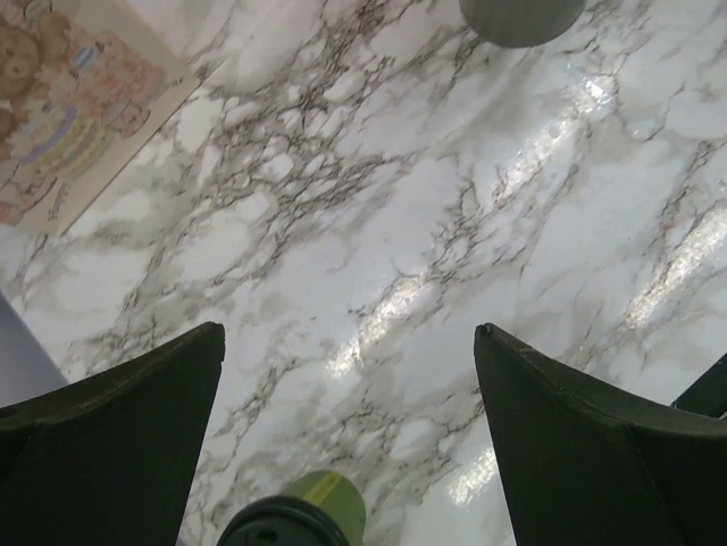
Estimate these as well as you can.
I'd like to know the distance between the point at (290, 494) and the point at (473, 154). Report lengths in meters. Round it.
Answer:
Best guess: 0.30 m.
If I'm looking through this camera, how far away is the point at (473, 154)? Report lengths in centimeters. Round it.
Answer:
About 37 cm.
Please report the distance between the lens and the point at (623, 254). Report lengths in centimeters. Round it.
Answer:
Maybe 34 cm.
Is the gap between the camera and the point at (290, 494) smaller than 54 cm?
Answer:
Yes
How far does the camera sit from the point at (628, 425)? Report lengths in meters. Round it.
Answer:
About 0.07 m.
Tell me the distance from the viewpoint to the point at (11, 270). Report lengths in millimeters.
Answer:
It's 450 mm away.
